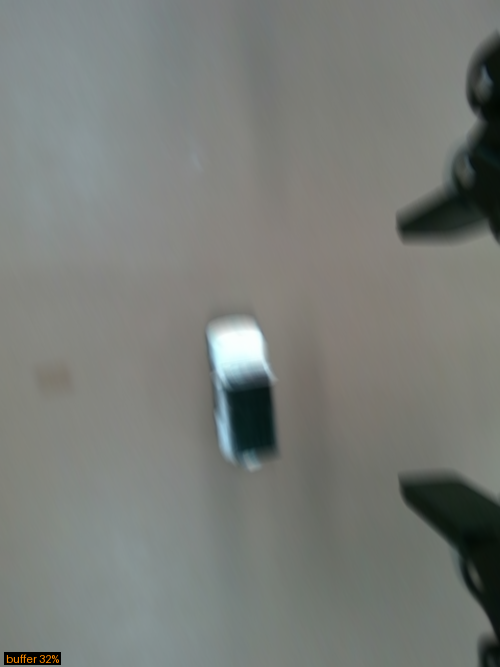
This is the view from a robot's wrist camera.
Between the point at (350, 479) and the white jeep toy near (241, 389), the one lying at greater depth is the point at (350, 479).
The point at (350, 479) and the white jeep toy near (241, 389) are 19cm apart.
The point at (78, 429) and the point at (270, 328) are 21cm apart.
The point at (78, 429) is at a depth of 37cm.
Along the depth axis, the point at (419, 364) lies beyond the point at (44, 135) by 12cm.
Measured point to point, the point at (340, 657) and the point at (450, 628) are 15cm apart.
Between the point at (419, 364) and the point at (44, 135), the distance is 45cm.
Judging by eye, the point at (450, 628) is 50cm from the camera.
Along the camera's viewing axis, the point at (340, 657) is 46cm out.
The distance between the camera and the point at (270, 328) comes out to 42cm.
